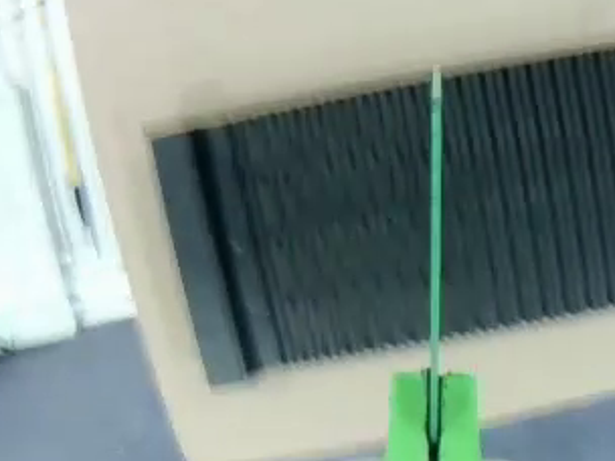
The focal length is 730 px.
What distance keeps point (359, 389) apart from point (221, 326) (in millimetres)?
116

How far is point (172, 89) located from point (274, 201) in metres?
0.11

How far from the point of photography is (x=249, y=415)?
544 millimetres

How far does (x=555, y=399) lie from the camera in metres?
0.50

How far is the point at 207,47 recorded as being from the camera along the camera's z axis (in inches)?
19.95

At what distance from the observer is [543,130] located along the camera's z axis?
17.91 inches

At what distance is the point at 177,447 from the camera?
1573 millimetres

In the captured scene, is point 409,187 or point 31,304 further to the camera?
point 31,304

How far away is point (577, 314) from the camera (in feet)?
1.55

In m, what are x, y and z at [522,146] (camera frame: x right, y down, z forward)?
(0.141, -0.056, 0.459)

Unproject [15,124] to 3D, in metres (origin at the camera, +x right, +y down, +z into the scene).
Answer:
(-0.293, -0.103, 0.677)

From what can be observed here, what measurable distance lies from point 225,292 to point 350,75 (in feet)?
0.56

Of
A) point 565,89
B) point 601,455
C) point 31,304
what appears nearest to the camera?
point 565,89

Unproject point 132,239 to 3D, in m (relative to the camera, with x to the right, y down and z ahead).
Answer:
(-0.133, 0.007, 0.538)

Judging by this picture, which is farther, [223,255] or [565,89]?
[223,255]

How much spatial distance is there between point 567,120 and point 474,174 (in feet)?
0.24

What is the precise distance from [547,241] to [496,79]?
0.11 m

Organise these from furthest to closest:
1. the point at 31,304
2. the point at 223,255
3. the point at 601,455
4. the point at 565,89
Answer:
the point at 601,455, the point at 31,304, the point at 223,255, the point at 565,89

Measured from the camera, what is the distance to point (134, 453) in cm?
159.5

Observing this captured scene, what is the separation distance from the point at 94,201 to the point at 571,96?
451 mm

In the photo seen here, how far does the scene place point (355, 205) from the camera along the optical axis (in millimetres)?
483

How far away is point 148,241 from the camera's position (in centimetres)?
53.7

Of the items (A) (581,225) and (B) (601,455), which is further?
(B) (601,455)
